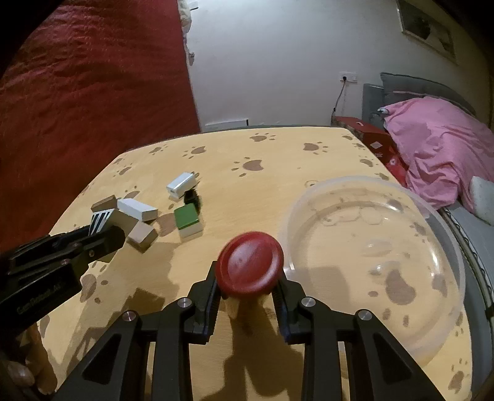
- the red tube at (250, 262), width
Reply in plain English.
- Approximately 1.5 in.
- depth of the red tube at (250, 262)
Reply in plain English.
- 4.0 in.
